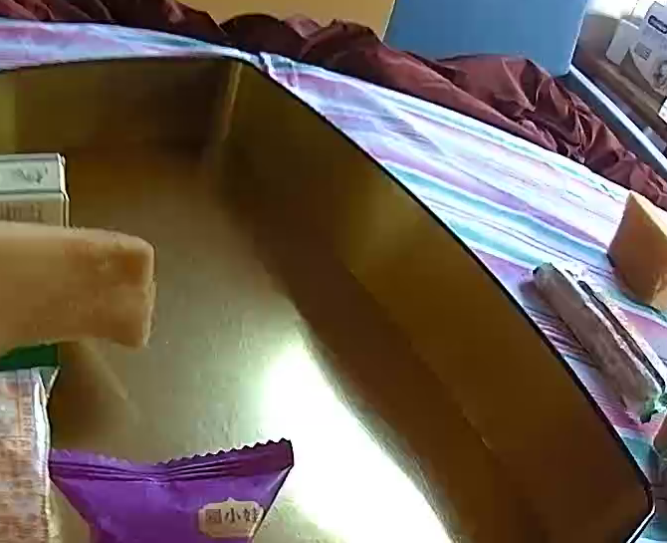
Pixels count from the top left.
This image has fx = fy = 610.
Prompt: Is the spot at 191,424 in front of the gold tin at 424,371, as seen from the camera? Yes or no?
Response: yes

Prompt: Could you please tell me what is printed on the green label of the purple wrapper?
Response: The label on the purple wrapper is actually pale cream rather than green, and it has dark Chinese characters on it.

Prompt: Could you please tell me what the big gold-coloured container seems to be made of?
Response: It seems to be made of shiny metal.

Prompt: The spot at 595,161 — depth?
Response: 32.2 inches

Prompt: In the actual world, the spot at 191,424 is how far from the gold tin at 424,371?
Response: 4.0 inches

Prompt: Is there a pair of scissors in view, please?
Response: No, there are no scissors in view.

